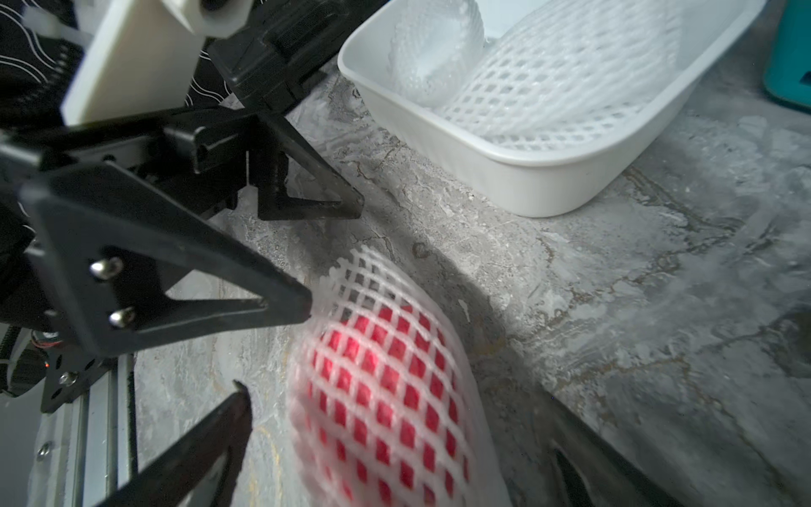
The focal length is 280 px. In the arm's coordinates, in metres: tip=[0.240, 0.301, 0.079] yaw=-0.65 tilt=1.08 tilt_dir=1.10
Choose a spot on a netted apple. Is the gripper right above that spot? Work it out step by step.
Netted apple: pixel (385, 385)
Going straight down, the gripper lands at: (396, 410)
Error right in the picture ≈ -0.004 m
Error up in the picture ≈ 0.007 m
Picture right, in the arm's axes = (cos(yaw), sin(yaw)) = (cos(-0.65), sin(-0.65)) = (0.796, -0.605)
Picture up, in the arm's axes = (-sin(yaw), cos(yaw)) = (0.605, 0.796)
Move = error right × picture right + error up × picture up = -0.004 × (0.796, -0.605) + 0.007 × (0.605, 0.796) = (0.001, 0.008) m
Goal = tip + move = (0.240, 0.301) + (0.001, 0.008) = (0.241, 0.309) m
Length of the move = √(0.001² + 0.008²) = 0.008 m
Lined up (within 0.02 m)? 0.008 < 0.02, so yes
